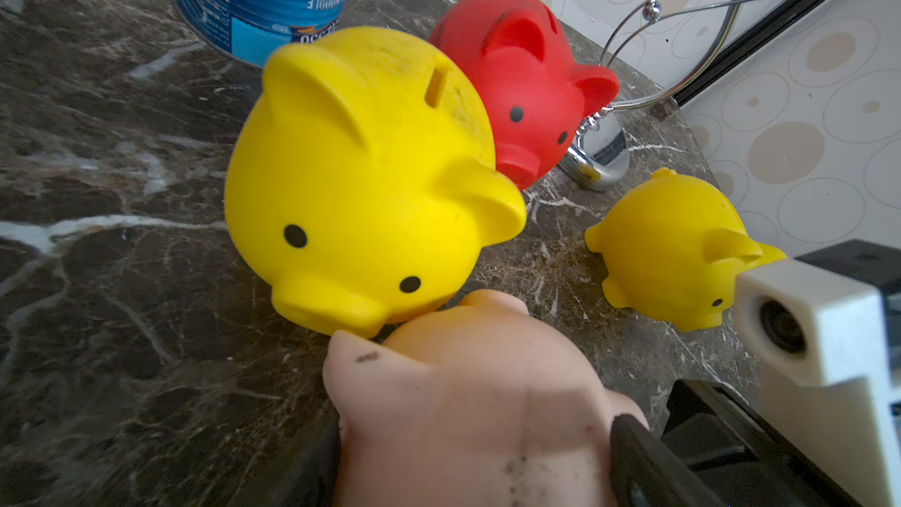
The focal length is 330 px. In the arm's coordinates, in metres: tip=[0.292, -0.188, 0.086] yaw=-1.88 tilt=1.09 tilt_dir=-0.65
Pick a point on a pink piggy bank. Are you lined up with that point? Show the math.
Pink piggy bank: at (475, 385)
Spot straight below the gripper: (472, 434)
Offset right in the image ≈ -0.005 m
Offset up in the image ≈ 0.010 m
Image right, in the arm's axes = (cos(yaw), sin(yaw)) = (cos(-1.88), sin(-1.88)) = (-0.304, -0.953)
Image up, in the arm's axes = (-sin(yaw), cos(yaw)) = (0.953, -0.304)
Move = offset right × image right + offset up × image up = -0.005 × (-0.304, -0.953) + 0.010 × (0.953, -0.304) = (0.011, 0.002) m
Target = tip + move = (0.292, -0.188) + (0.011, 0.002) = (0.303, -0.186) m
Distance to move = √(0.011² + 0.002²) = 0.011 m
Lined up (within 0.02 m)? 0.011 < 0.02, so yes
